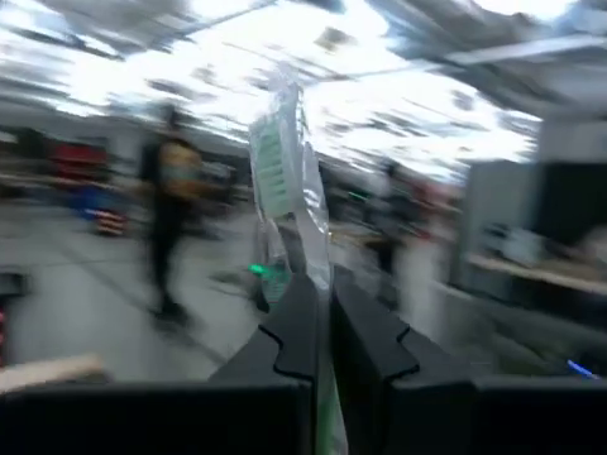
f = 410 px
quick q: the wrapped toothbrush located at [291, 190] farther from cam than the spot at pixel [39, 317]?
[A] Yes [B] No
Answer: B
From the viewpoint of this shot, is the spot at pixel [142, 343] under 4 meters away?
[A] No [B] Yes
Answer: B
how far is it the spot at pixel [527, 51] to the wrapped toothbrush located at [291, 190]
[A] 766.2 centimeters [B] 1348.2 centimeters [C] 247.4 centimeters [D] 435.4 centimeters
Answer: D
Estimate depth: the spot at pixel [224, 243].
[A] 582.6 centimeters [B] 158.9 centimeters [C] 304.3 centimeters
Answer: A
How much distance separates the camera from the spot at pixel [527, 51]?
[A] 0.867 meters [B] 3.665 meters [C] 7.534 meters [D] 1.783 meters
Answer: B
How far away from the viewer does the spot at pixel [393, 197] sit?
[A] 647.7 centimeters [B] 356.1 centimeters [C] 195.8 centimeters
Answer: B
